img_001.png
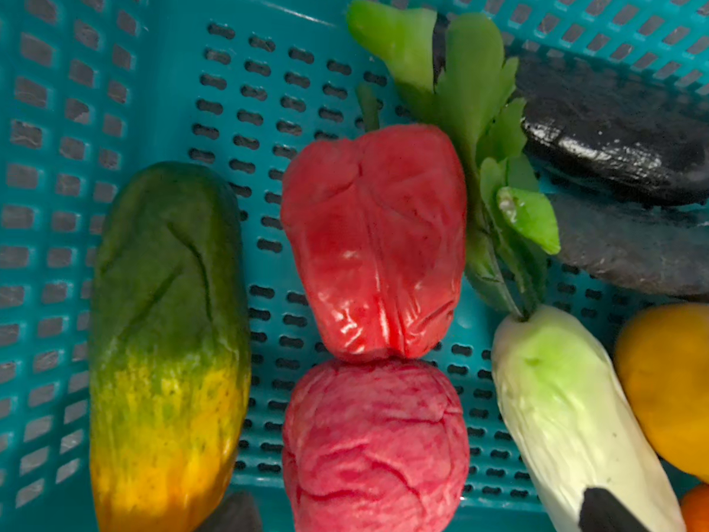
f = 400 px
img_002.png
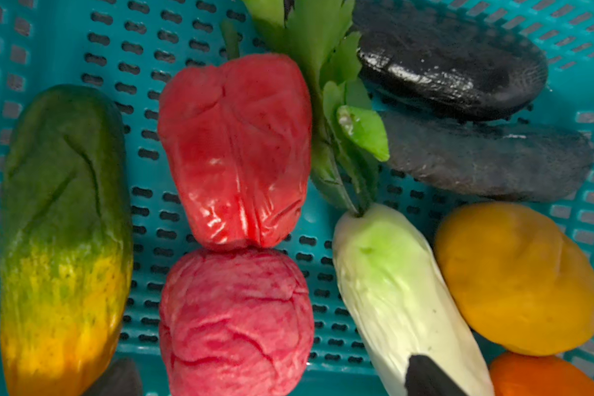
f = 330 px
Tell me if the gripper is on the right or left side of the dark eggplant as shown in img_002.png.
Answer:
left
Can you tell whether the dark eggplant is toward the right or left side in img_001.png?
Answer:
right
